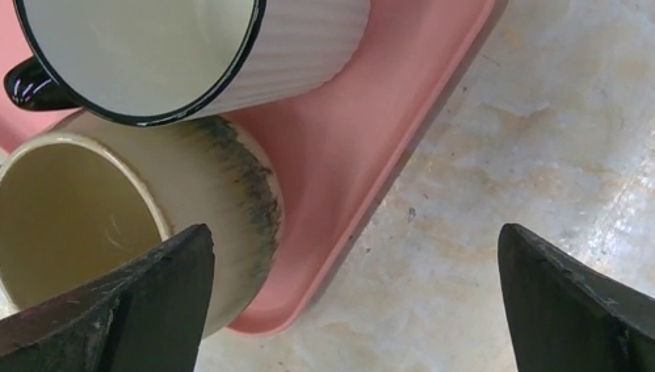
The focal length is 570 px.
How far into the scene is the pink tray @ (431,12), counting from the camera? In centimetres, please. A rough figure will do. Write numbers in words.
twenty-three centimetres

Work out how far the empty beige mug @ (208,168) is from the camera's viewpoint. In centimetres, please. A rough figure will do. Write numbers in words.
twenty centimetres

What's the distance from my viewpoint to the spot at (436,216)? In centimetres, please. A rough figure will do. Write numbers in words.
twenty-five centimetres

The spot at (642,26) and the spot at (443,235): which of them is farther from the lens?
the spot at (443,235)

Please determine how far apart the spot at (436,216) and the empty beige mug @ (208,168) are. In centimetres, please. A rough figure will do. Write numbers in words.
ten centimetres

